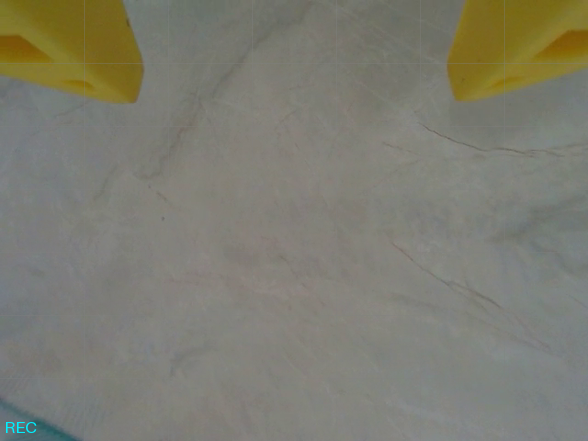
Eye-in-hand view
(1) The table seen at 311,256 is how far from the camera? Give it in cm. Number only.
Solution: 18.9
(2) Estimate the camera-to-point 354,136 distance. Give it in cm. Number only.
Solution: 16.4
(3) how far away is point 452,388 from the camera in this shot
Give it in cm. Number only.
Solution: 17.1
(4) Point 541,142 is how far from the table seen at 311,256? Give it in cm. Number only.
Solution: 11.2
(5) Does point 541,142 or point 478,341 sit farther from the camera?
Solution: point 478,341
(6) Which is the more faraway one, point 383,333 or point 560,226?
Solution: point 383,333
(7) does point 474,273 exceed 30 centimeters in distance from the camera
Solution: no
